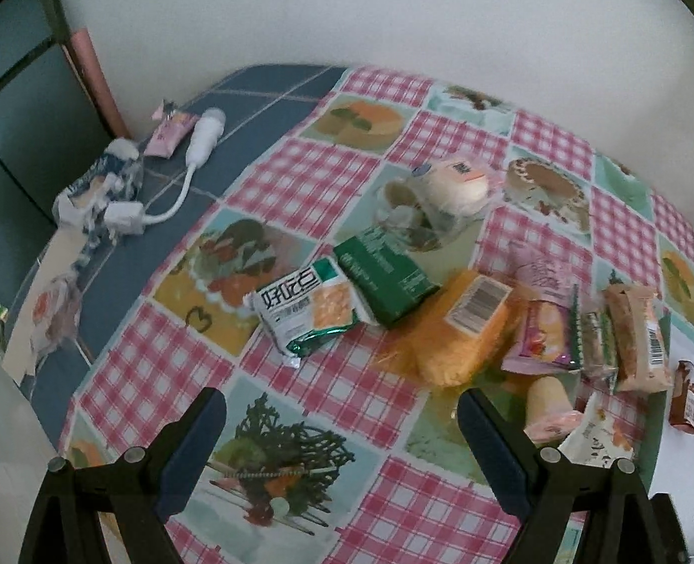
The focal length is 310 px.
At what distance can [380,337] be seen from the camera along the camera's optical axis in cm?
21.5

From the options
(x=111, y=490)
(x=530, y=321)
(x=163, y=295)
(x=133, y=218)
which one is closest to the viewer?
(x=111, y=490)

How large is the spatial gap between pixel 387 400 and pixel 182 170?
14.06 inches

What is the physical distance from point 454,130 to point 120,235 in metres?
0.42

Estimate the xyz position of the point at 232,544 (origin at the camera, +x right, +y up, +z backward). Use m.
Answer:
(-0.075, -0.171, -0.136)

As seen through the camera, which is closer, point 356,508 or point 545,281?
point 356,508

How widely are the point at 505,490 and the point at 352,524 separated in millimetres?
133

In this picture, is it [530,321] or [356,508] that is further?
[530,321]

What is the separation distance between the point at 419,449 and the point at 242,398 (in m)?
0.13

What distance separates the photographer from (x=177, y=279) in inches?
9.88

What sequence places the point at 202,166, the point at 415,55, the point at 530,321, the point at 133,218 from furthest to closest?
the point at 415,55 > the point at 202,166 > the point at 133,218 > the point at 530,321

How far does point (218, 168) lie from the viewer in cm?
32.9

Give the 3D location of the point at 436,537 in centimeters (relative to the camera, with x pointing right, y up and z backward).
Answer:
(5.9, -16.1, -14.0)

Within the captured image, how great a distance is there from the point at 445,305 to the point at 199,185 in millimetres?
297

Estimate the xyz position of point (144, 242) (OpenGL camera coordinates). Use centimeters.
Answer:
(-22.0, 4.8, -28.0)

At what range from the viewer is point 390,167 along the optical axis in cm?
30.6

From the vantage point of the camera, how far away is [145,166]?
1.173 ft

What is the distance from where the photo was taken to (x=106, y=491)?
0.04 metres

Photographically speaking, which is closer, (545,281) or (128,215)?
(545,281)

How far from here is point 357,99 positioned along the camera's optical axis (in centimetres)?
37.6

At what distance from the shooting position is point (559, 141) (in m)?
0.31

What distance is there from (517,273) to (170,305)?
28.7cm

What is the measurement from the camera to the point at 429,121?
34.4 centimetres
